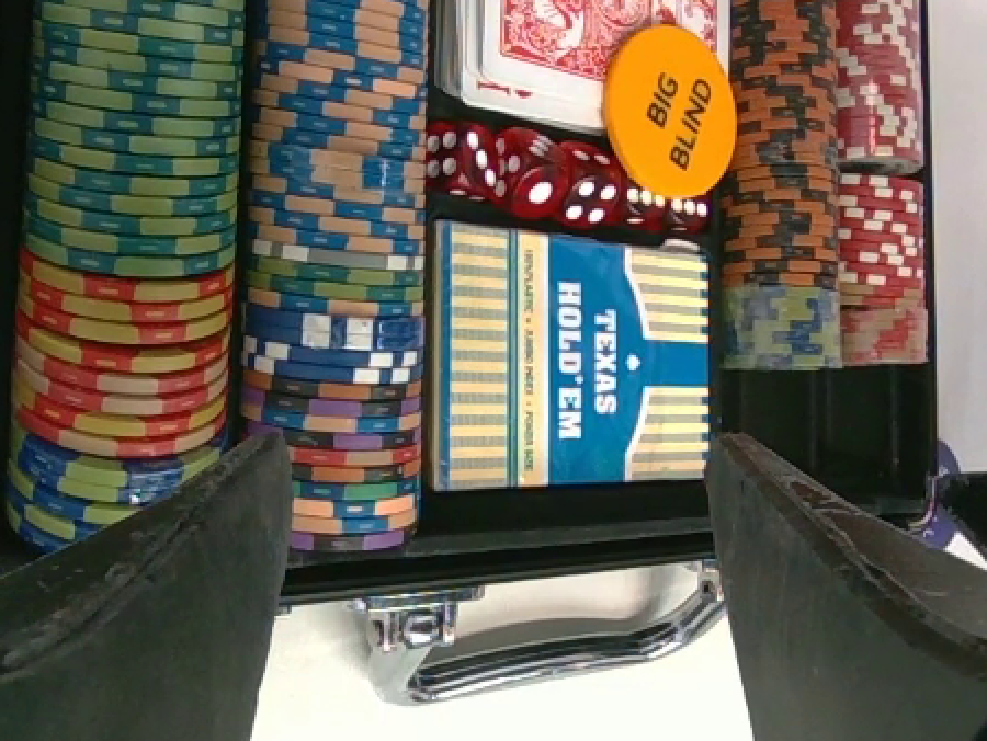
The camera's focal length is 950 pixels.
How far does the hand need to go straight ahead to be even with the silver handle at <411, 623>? Approx. 0.007 metres.
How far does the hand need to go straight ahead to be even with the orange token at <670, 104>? Approx. 0.139 metres.
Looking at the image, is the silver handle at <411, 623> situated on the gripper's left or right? Left.
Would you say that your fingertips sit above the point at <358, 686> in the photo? Yes.
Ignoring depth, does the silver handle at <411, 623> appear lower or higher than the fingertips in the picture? Lower.
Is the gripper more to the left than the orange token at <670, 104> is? Yes.
